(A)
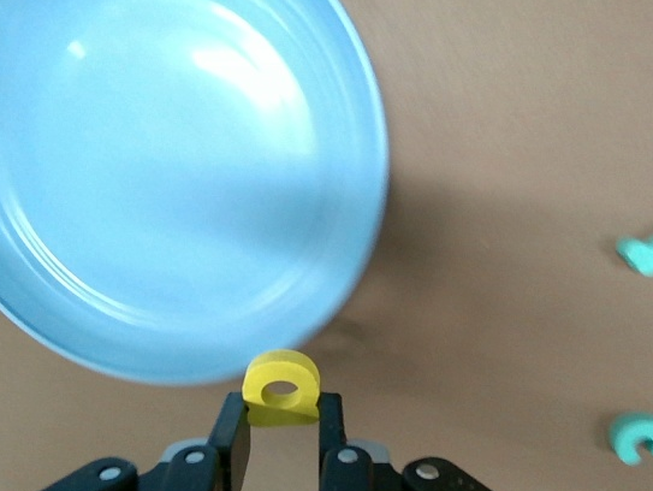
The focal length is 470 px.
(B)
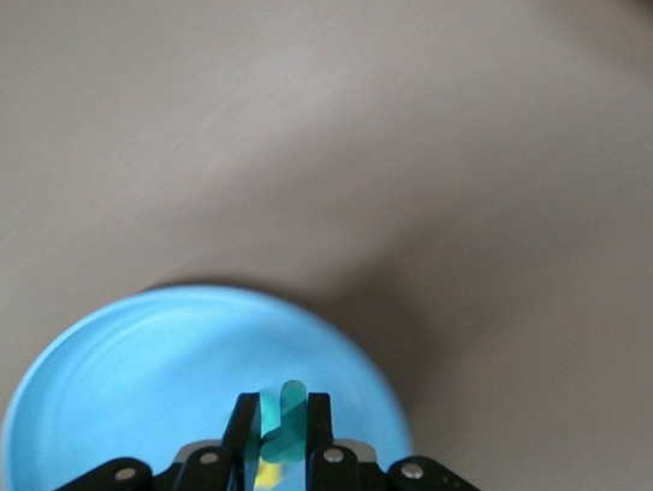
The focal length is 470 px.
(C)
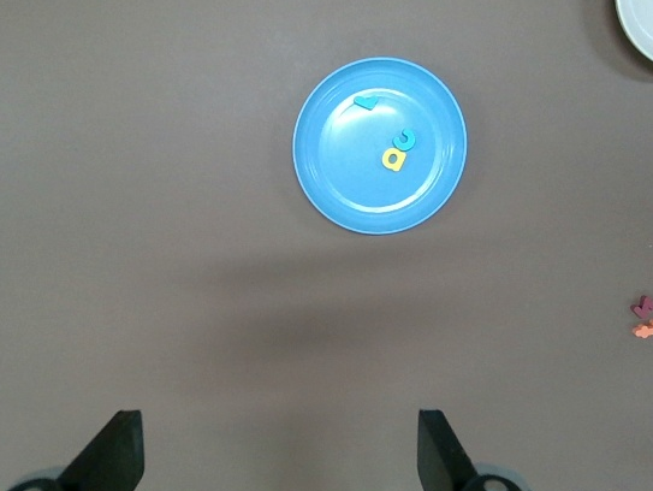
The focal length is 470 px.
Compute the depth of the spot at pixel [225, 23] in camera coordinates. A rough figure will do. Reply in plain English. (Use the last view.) 520 mm or so.
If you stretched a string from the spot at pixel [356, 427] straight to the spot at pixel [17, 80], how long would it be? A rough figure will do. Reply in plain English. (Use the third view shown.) Somewhere around 601 mm.
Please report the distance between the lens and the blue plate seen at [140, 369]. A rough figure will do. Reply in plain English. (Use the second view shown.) 228 mm, roughly.
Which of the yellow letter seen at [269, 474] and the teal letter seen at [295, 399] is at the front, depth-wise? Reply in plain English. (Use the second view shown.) The teal letter is in front.
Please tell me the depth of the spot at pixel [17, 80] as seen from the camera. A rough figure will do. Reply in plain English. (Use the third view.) I'd estimate 528 mm.
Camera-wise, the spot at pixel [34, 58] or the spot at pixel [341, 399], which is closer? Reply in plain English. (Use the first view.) the spot at pixel [341, 399]
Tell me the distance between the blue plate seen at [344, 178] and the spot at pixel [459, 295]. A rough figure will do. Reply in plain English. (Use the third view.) Around 207 mm, point to point.
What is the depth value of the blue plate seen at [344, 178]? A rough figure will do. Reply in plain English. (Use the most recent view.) 551 mm, roughly.
